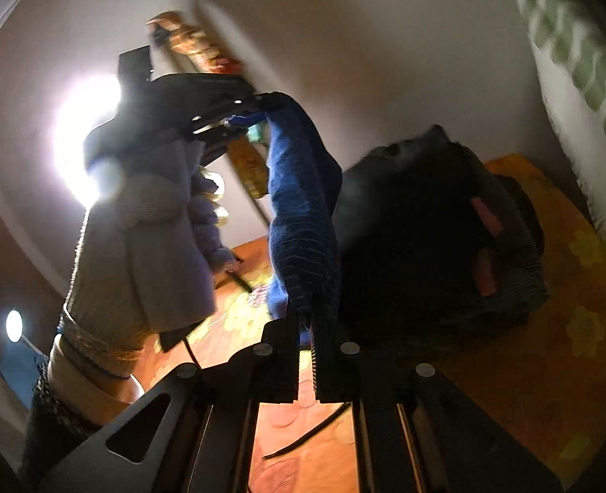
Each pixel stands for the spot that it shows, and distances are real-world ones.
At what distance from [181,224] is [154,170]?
37 mm

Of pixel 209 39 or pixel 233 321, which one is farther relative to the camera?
pixel 233 321

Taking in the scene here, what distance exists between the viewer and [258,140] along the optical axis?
31.2 cm

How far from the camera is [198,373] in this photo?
0.066m

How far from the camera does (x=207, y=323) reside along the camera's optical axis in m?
0.446

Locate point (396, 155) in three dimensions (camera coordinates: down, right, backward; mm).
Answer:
(-112, 116, -275)

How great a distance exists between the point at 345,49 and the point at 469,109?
0.773 feet

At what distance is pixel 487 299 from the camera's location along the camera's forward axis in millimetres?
142

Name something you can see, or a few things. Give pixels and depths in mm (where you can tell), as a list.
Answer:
- pants [299, 234]: 132 mm
- orange flowered sheet [558, 345]
- ring light [81, 139]

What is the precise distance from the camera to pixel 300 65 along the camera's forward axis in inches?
12.46

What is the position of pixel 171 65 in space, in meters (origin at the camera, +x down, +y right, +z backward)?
(-0.279, -0.205, -0.262)

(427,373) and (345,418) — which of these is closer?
(427,373)

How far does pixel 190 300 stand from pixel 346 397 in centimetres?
10.0

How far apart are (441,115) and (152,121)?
421mm

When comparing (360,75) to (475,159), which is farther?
(360,75)

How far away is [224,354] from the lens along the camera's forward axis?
36.4 centimetres

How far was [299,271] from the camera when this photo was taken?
0.121 m

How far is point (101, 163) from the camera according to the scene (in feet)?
0.306
